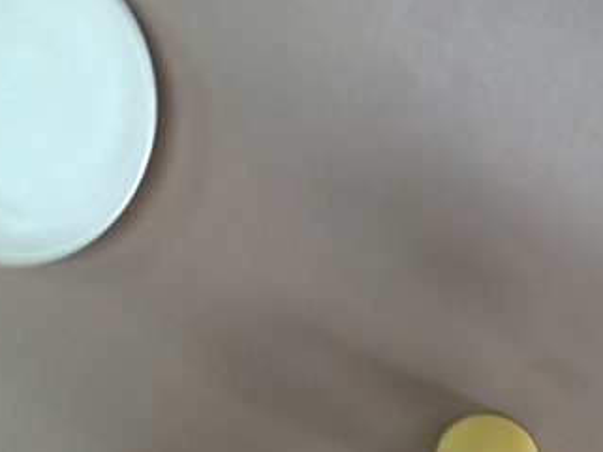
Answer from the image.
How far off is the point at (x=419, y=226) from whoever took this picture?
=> 435 millimeters
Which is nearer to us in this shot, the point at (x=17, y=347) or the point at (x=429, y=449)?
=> the point at (x=429, y=449)
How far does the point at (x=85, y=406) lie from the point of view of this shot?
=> 517 millimeters
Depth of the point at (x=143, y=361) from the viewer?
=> 499 millimeters
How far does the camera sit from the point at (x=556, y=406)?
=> 427 millimeters
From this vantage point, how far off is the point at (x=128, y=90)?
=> 465 millimeters
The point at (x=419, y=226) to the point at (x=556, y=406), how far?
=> 139 millimeters
